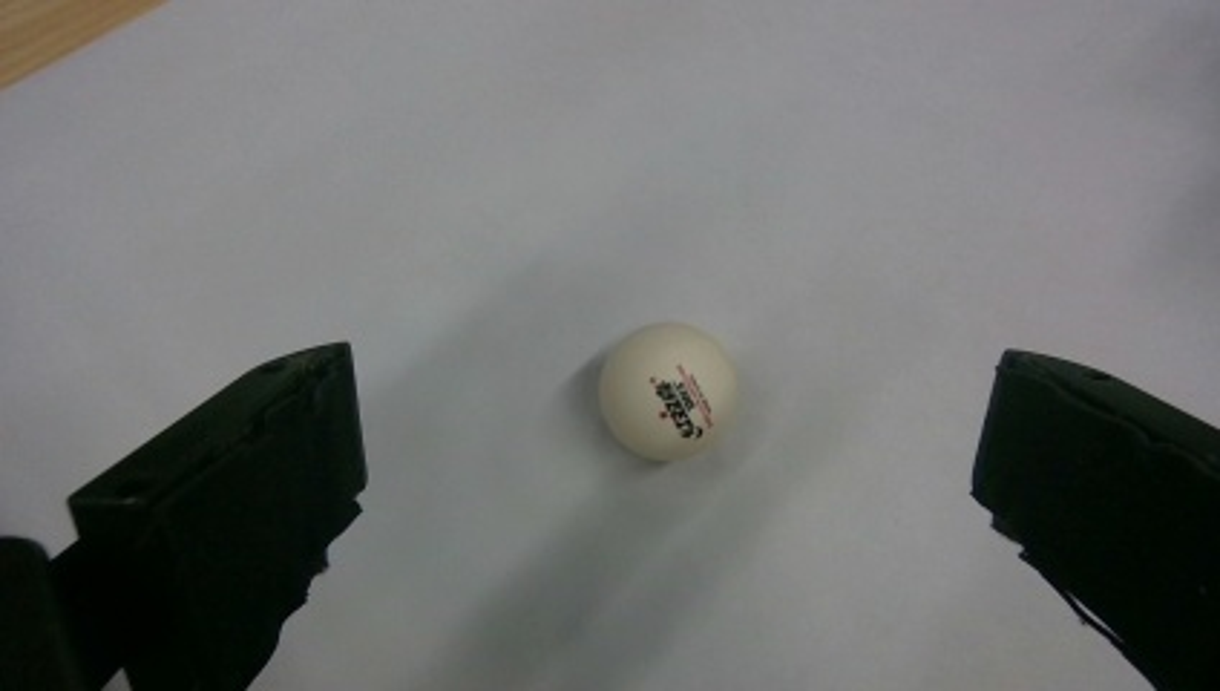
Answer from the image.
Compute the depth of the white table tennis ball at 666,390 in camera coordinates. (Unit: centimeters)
Around 16.3 centimeters
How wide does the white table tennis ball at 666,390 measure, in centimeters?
Around 3.7 centimeters
